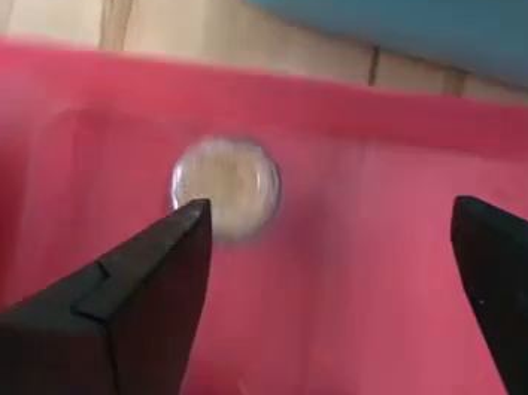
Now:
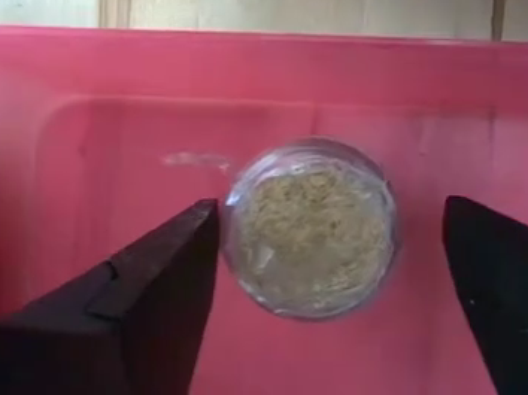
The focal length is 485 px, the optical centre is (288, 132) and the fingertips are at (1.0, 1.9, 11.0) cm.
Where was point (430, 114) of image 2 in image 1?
[325, 135]
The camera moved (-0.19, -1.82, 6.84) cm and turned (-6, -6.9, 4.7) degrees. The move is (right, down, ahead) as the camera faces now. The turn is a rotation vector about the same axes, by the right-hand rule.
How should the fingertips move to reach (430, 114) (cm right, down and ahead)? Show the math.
Same point in image 1: (325, 135)
Lens distortion: small
With the camera's turn undone = (325, 135) rotated by (6, 6.9, -4.7) degrees = (383, 78)
Shift in x = 383 − 430 = -47 px
Pixels from centre = 383 − 288 = 95 px
Depth = (focal length × move right − pixels from centre × move ahead) ÷ shift = (485 × (-0.19) − 95 × 6.84) ÷ (-47) = (-92.15 − 649.8) ÷ (-47) = -741.95 ÷ (-47) = 15.8 cm
Right of the camera = (x − centre x) × depth ÷ focal length = (430 − 288) × 15.8 ÷ 485 = 4.6 cm
Down from the camera = (y − centre y) × depth ÷ focal length = (114 − 132) × 15.8 ÷ 485 = -0.6 cm
From the fingertips = (right, down, depth) − fingertips = (4.6, -0.6, 15.8) − (1.0, 1.9, 11.0) = (3.6, -2.5, 4.8) cm
Between the fingers? no
